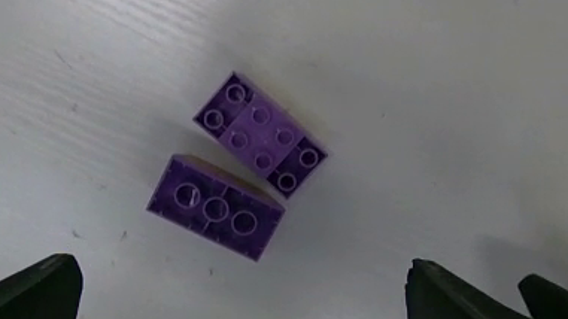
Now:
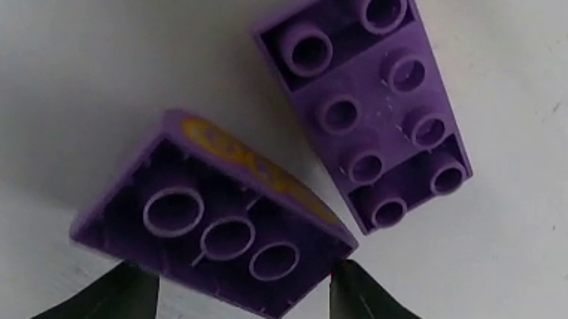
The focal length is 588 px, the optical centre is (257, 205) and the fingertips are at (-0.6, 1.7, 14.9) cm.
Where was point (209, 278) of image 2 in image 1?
[214, 234]
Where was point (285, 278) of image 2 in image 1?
[253, 233]
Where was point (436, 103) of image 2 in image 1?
[283, 124]
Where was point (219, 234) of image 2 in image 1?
[211, 207]
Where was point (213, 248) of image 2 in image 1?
[210, 215]
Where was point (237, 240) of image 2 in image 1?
[217, 209]
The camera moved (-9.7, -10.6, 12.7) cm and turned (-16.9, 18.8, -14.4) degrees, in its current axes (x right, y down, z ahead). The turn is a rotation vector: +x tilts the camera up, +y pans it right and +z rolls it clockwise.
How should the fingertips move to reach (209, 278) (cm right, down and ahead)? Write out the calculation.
In image 1: (214, 234)
Lens distortion: small
Without the rotation = (214, 234) rotated by (16.9, -18.8, 14.4) degrees = (20, 13)
Shift in y = 13 − 278 = -265 px
Pixels from centre = 13 − 205 = -192 px
Depth = (focal length × move down − pixels from centre × move ahead) ÷ shift = (588 × (-10.6) − (-192) × 12.7) ÷ (-265) = (-6232.8 − (-2438.4)) ÷ (-265) = -3794.4 ÷ (-265) = 14.3 cm
Right of the camera = (x − centre x) × depth ÷ focal length = (209 − 257) × 14.3 ÷ 588 = -1.2 cm
Down from the camera = (y − centre y) × depth ÷ focal length = (278 − 205) × 14.3 ÷ 588 = 1.8 cm
Offset = (right, down, depth) − fingertips = (-1.2, 1.8, 14.3) − (-0.6, 1.7, 14.9) = (-0.6, 0.1, -0.6) cm
Between the fingers? yes
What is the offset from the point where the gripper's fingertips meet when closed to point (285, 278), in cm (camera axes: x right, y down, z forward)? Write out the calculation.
In image 1: (253, 233)
Lens distortion: small
Without the rotation = (253, 233) rotated by (16.9, -18.8, 14.4) degrees = (65, 25)
Shift in y = 25 − 278 = -253 px
Pixels from centre = 25 − 205 = -180 px
Depth = (focal length × move down − pixels from centre × move ahead) ÷ shift = (588 × (-10.6) − (-180) × 12.7) ÷ (-253) = (-6232.8 − (-2286)) ÷ (-253) = -3946.8 ÷ (-253) = 15.6 cm
Right of the camera = (x − centre x) × depth ÷ focal length = (285 − 257) × 15.6 ÷ 588 = 0.7 cm
Down from the camera = (y − centre y) × depth ÷ focal length = (278 − 205) × 15.6 ÷ 588 = 1.9 cm
Offset = (right, down, depth) − fingertips = (0.7, 1.9, 15.6) − (-0.6, 1.7, 14.9) = (1.3, 0.2, 0.7) cm
Between the fingers? yes
